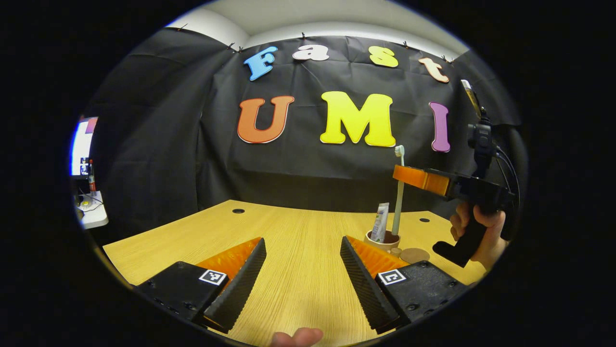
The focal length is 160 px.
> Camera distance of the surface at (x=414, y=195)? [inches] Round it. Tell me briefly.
Looking through the camera, the surface at (x=414, y=195) is about 24 in away.
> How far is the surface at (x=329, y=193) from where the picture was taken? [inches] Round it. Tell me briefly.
Seen from the camera, the surface at (x=329, y=193) lies at a depth of 26 in.
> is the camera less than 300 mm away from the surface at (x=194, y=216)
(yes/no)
no
